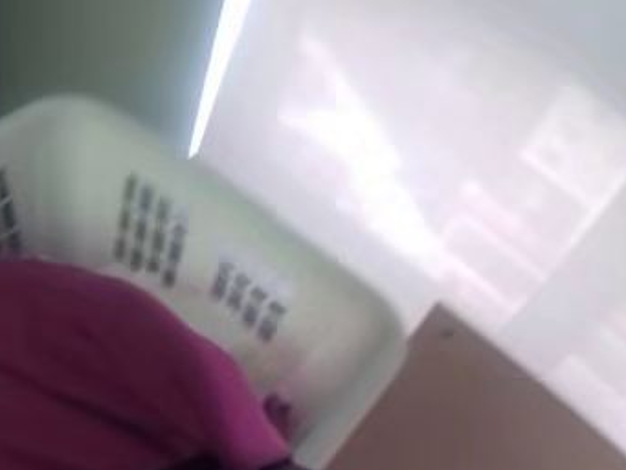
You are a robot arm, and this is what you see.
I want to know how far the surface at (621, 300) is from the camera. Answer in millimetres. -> 656 millimetres
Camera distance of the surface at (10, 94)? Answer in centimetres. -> 116.5 centimetres
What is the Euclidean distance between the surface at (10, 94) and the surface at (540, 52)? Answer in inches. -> 40.3 inches
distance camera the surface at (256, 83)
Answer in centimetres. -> 80.2 centimetres
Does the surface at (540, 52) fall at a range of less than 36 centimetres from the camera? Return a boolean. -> False
